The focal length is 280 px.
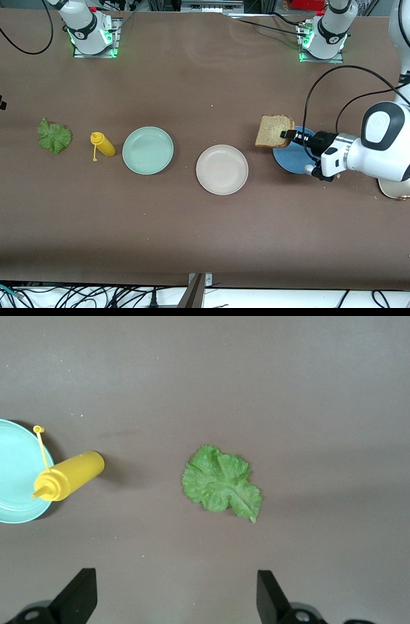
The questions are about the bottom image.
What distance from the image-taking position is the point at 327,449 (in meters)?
0.489

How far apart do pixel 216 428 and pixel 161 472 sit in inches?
4.98

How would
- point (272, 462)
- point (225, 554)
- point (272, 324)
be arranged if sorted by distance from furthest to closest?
point (225, 554), point (272, 462), point (272, 324)

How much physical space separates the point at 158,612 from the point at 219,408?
445 mm

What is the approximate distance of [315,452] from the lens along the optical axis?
492 mm

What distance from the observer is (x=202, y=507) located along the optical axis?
0.523 metres

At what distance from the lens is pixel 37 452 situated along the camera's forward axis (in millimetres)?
494

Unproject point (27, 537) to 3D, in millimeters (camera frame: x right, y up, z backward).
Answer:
(-363, -138, -548)

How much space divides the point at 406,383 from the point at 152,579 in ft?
1.920

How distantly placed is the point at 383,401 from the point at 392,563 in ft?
1.034

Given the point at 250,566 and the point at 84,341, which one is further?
the point at 250,566

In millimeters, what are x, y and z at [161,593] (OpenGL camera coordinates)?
(-93, -260, -573)

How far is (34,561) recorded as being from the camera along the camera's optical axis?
1.842 ft

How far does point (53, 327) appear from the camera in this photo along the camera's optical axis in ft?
1.479

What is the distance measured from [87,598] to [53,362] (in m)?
0.458

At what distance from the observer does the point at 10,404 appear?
483mm

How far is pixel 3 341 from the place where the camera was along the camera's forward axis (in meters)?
0.458

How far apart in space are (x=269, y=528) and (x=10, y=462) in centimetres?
50.4

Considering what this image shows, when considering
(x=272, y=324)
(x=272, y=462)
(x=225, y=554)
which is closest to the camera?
(x=272, y=324)

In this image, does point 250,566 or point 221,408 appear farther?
point 250,566

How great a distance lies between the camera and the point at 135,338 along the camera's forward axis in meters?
0.453

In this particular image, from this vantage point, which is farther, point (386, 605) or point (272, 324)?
point (386, 605)

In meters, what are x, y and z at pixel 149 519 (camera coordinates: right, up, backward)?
(-0.109, -0.095, -0.531)
